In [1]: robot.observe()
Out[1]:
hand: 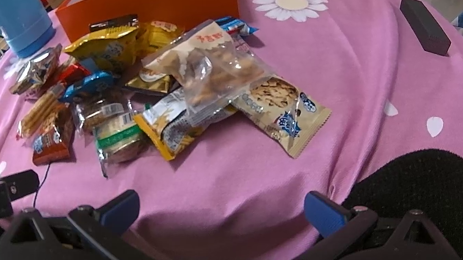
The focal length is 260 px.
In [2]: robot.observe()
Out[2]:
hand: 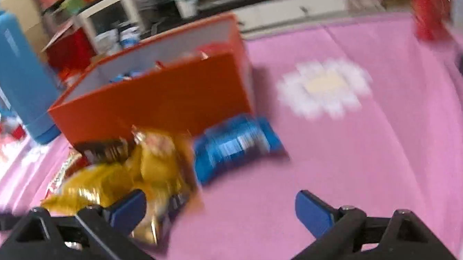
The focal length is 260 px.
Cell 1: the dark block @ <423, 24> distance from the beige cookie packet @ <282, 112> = 12 inches
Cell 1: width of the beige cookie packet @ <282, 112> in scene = 3 inches
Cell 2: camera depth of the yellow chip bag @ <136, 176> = 9 inches
